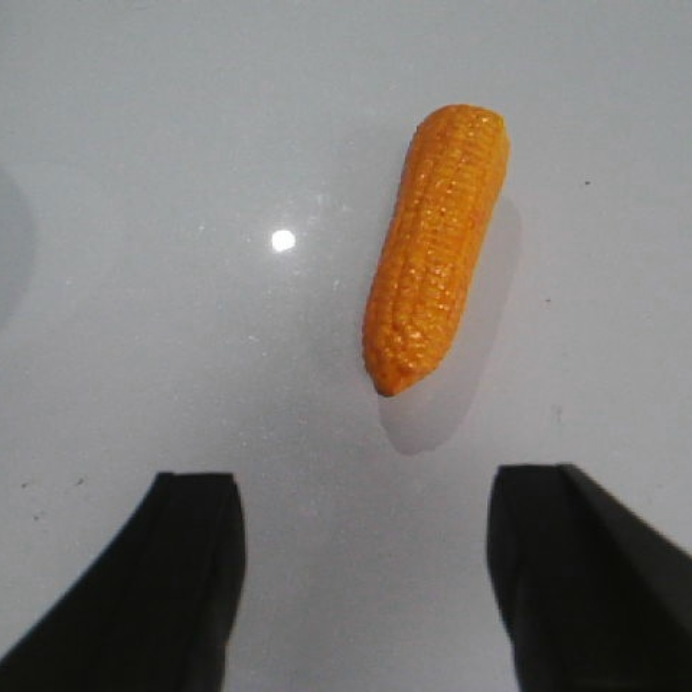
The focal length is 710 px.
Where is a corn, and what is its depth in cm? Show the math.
Position in the image: (456, 166)
Edge pixels: (394, 393), (472, 105)
Size in the image = √((472 − 394)² + (393 − 105)²) = 298 px
Physical size ≈ 13.1 cm
Distance = focal length × physical size ÷ size in the image = 710 × 13.1 ÷ 298 = 31.2 cm
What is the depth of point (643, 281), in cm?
31.7
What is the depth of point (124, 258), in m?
0.341
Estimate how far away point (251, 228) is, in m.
0.344
